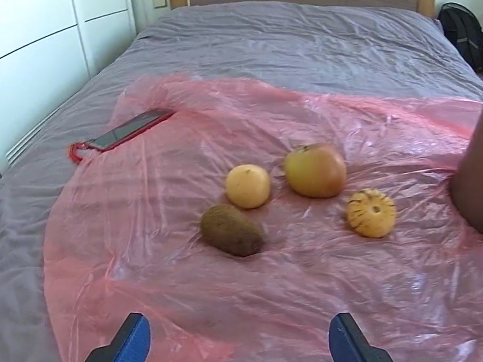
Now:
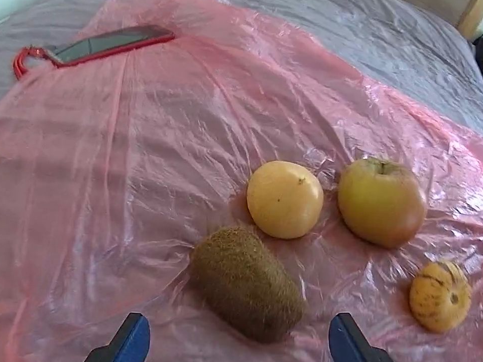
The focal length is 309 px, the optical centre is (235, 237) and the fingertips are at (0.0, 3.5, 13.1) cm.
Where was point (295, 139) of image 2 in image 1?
[253, 153]
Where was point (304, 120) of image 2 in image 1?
[258, 140]
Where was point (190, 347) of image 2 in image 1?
[201, 264]
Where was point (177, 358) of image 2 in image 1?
[195, 271]
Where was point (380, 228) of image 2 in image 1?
[313, 186]
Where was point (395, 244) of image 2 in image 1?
[332, 194]
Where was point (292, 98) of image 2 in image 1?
[248, 129]
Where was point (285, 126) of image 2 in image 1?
[246, 148]
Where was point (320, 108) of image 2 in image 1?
[268, 129]
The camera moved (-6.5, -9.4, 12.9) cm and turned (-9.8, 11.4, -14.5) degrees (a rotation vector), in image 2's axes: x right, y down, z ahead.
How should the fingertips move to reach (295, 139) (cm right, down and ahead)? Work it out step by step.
Same point in image 1: (253, 153)
Lens distortion: small
Without the rotation = (253, 153) rotated by (9.8, -11.4, 14.5) degrees = (220, 93)
Parallax in x = 220 - 295 = -75 px
Pixels from centre = 220 - 235 = -15 px
Depth = (focal length * move right - pixels from centre * move ahead) / parallax = (309 * (-6.5) - (-15) * 12.9) / (-75) = (-2008.5 - (-193.5)) / (-75) = -1815 / (-75) = 24.2 cm
Right of the camera: about 5.0 cm
Down from the camera: about -8.1 cm
Offset = (right, down, depth) - fingertips = (5.0, -8.1, 24.2) - (0.0, 3.5, 13.1) = (5.0, -11.6, 11.1) cm
Between the fingers? no
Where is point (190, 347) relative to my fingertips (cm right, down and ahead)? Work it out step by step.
Same point in image 1: (201, 264)
Lens distortion: small
Without the rotation = (201, 264) rotated by (9.8, -11.4, 14.5) degrees = (138, 194)
Parallax in y = 194 - 347 = -153 px
Pixels from centre = 194 - 237 = -43 px
Depth = (focal length * move down - pixels from centre * move ahead) / parallax = (309 * (-9.4) - (-43) * 12.9) / (-153) = (-2904.6 - (-554.7)) / (-153) = -2349.9 / (-153) = 15.4 cm
Right of the camera: about -2.4 cm
Down from the camera: about 5.8 cm
Offset = (right, down, depth) - fingertips = (-2.4, 5.8, 15.4) - (0.0, 3.5, 13.1) = (-2.4, 2.3, 2.3) cm
Between the fingers? no
